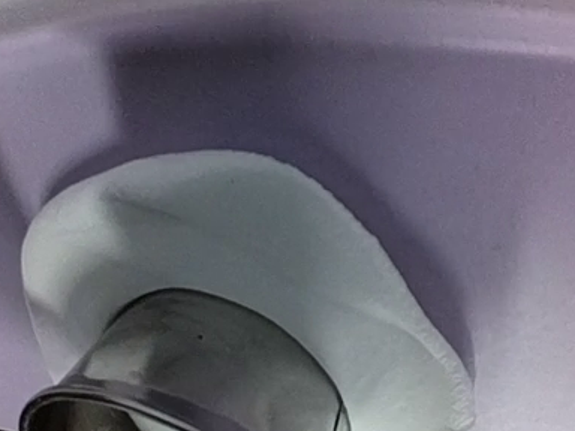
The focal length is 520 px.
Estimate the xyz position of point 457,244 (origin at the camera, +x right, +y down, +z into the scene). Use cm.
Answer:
(2.9, 0.5, 8.6)

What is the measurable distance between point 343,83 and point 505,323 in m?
0.053

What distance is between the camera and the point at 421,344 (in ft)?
0.302

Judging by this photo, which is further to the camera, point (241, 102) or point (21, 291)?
point (21, 291)

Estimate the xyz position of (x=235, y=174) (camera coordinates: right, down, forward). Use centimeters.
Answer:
(-0.9, -0.7, 9.0)

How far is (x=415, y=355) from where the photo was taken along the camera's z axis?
3.66 inches

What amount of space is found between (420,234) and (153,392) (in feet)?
0.176

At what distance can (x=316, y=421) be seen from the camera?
0.093 m

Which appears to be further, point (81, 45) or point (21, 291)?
point (21, 291)

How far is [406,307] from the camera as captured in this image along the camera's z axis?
91 millimetres

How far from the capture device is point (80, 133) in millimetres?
100

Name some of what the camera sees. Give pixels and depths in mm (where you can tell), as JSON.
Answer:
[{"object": "ring", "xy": [210, 382]}, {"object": "dough", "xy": [270, 234], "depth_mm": 92}]

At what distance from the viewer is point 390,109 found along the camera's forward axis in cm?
8.0

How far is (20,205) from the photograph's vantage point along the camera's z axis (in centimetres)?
11.3

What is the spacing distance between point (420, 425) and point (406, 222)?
0.045 metres

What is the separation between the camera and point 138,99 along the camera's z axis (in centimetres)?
9.3
